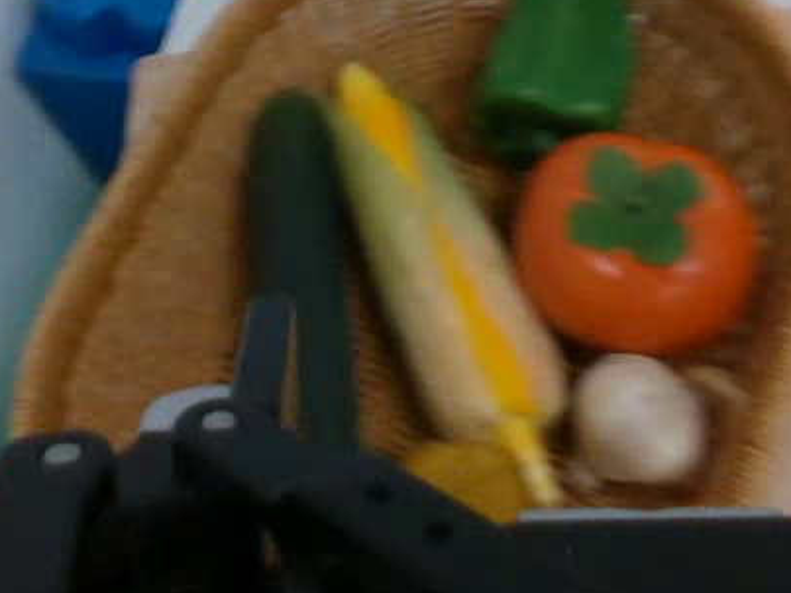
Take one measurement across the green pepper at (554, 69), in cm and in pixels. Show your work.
Actual size ≈ 5.6 cm
Edges: (492, 52), (626, 90)
Size in the image = √((626 − 492)² + (90 − 52)²) = 139 px
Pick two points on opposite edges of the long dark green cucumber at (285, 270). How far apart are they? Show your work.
Actual size ≈ 3.8 cm
Edges: (251, 273), (345, 267)
Size in the image = √((345 − 251)² + (273 − 267)²) = 94 px
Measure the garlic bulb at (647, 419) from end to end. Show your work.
Actual size ≈ 4.6 cm
Edges: (574, 419), (705, 419)
Size in the image = 705 − 574 = 131 px
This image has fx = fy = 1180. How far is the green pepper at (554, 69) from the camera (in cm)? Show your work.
Depth = focal length × actual size ÷ size in the image = 1180 × 5.6 ÷ 139 = 47.5 cm
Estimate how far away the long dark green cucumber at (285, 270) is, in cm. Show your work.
Depth = focal length × actual size ÷ size in the image = 1180 × 3.8 ÷ 94 = 47.7 cm
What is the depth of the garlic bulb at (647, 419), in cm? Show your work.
Depth = focal length × actual size ÷ size in the image = 1180 × 4.6 ÷ 131 = 41.4 cm
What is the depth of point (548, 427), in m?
0.449
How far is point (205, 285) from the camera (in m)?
0.514
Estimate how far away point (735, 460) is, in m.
0.401
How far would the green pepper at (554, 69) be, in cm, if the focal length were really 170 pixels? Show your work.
Depth = focal length × actual size ÷ size in the image = 170 × 5.6 ÷ 139 = 6.8 cm
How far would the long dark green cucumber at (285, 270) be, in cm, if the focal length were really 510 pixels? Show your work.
Depth = focal length × actual size ÷ size in the image = 510 × 3.8 ÷ 94 = 20.6 cm
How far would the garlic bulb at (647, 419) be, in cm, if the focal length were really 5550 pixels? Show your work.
Depth = focal length × actual size ÷ size in the image = 5550 × 4.6 ÷ 131 = 194.9 cm
